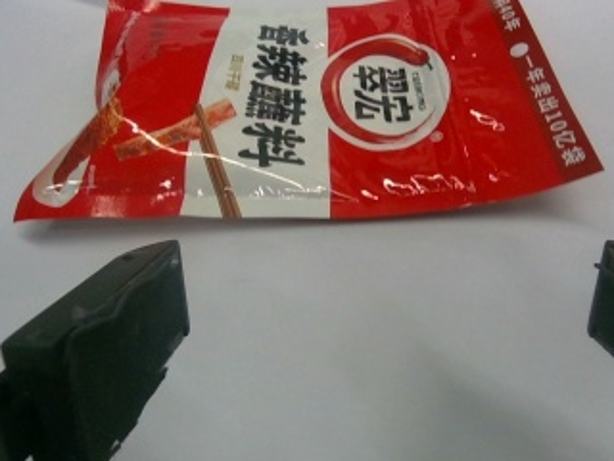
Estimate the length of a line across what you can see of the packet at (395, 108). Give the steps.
True size: about 19.6 cm
Edge pixels: (100, 110), (570, 107)
Size in pixels = sqrt((570 - 100)^2 + (110 - 107)^2) = 470 px
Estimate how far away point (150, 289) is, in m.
0.07
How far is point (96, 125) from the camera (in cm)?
17.3
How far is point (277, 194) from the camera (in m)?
0.17
